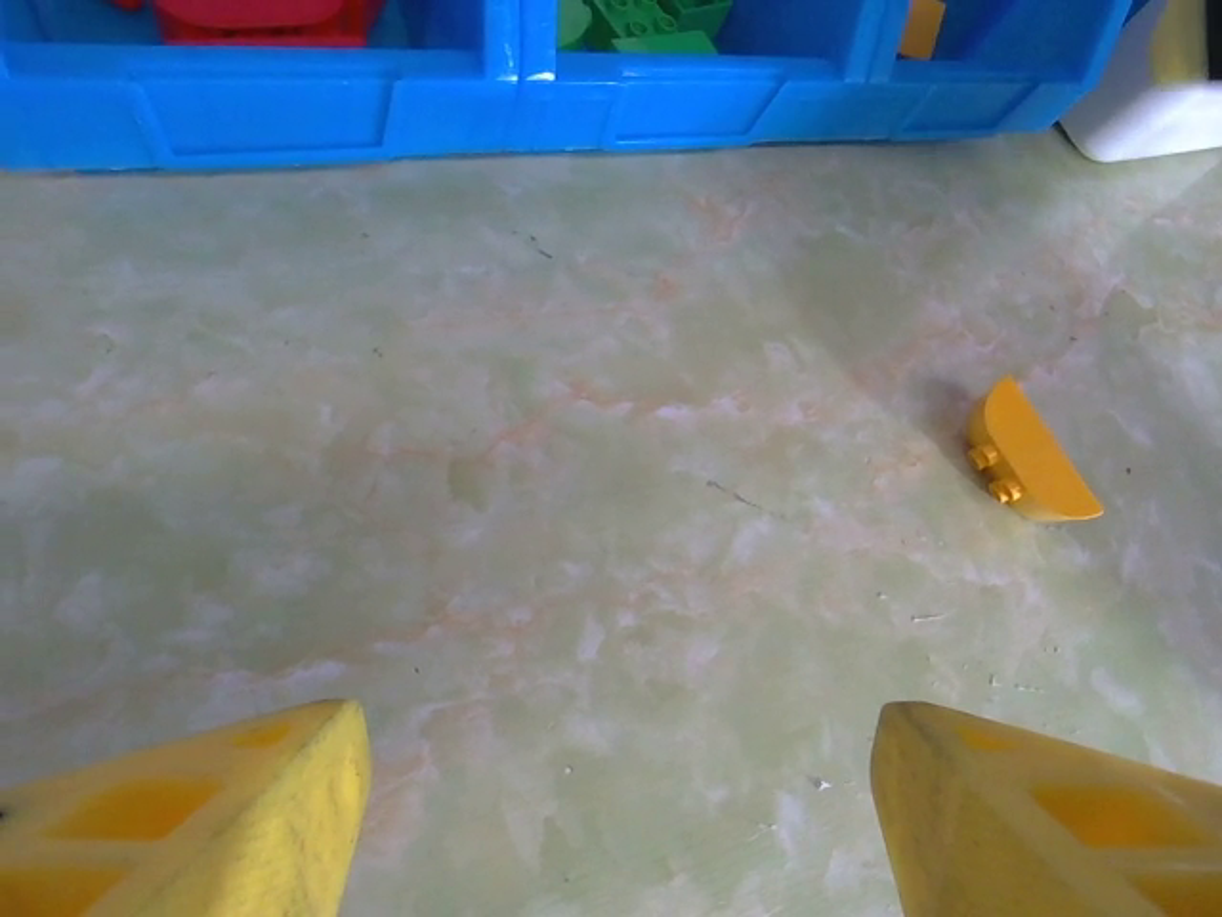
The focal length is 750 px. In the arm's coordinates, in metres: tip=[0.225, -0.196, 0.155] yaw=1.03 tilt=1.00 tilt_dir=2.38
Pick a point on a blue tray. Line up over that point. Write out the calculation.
Blue tray: at (455, 77)
Where the gripper would land: (461, 763)
Error right in the image ≈ -0.032 m
Error up in the image ≈ 0.201 m
Image right, in the arm's axes = (cos(yaw), sin(yaw)) = (cos(1.03), sin(1.03)) = (0.515, 0.857)
Image up, in the arm's axes = (-sin(yaw), cos(yaw)) = (-0.857, 0.515)
Move = error right × image right + error up × image up = -0.032 × (0.515, 0.857) + 0.201 × (-0.857, 0.515) = (-0.189, 0.076) m
New position = tip + move = (0.225, -0.196) + (-0.189, 0.076) = (0.036, -0.120) m
Length of the move = √((-0.189)² + 0.076²) = 0.204 m
Lined up before the move (within 0.02 m)? 0.204 ≥ 0.02, so no
